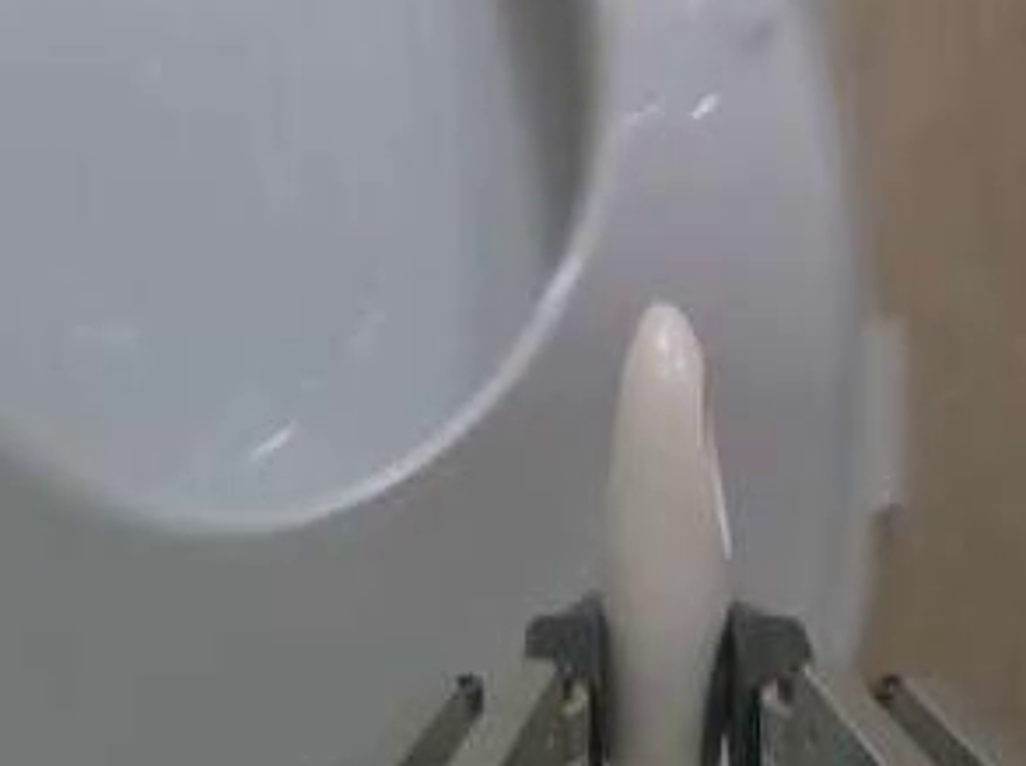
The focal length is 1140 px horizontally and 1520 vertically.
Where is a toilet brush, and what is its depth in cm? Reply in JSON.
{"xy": [667, 508], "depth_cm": 18.5}
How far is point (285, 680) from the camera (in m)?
0.264
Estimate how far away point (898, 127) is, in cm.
78.0
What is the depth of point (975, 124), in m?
0.727
